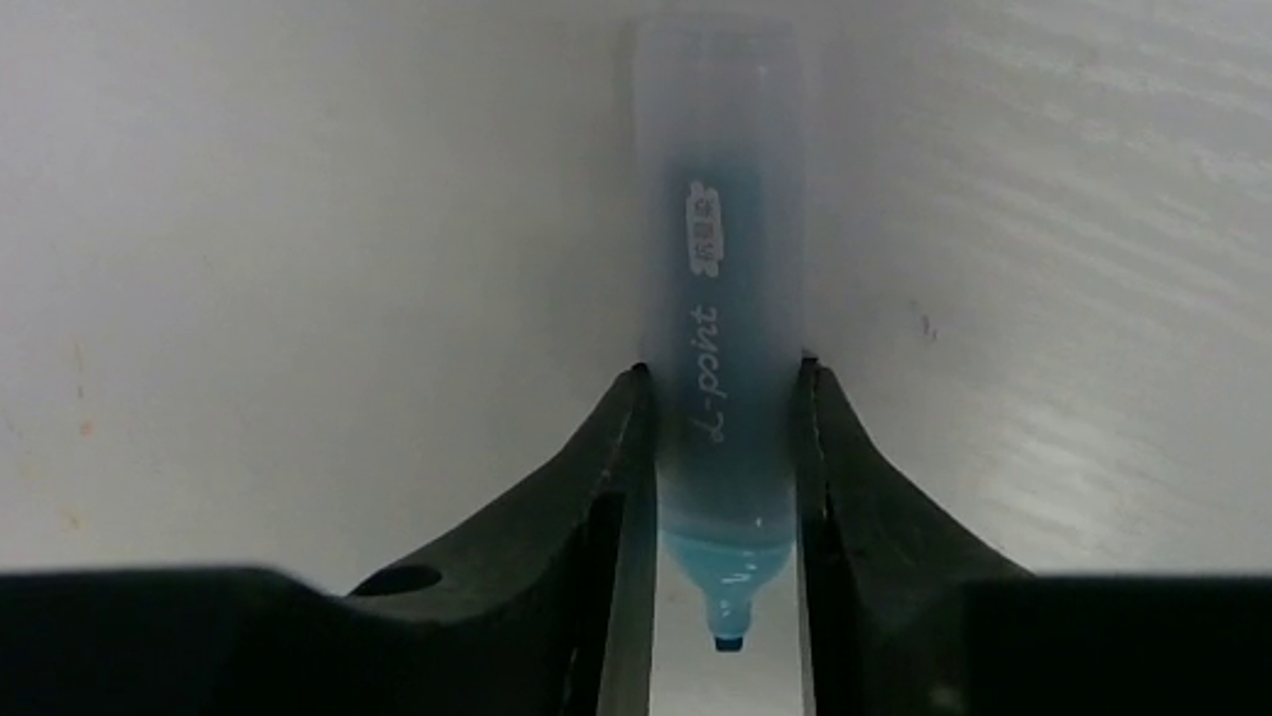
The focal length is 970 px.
**Question:** gripper aperture needed for the blue felt-tip pen @ <716, 77>?
**Answer:** 2.2 centimetres

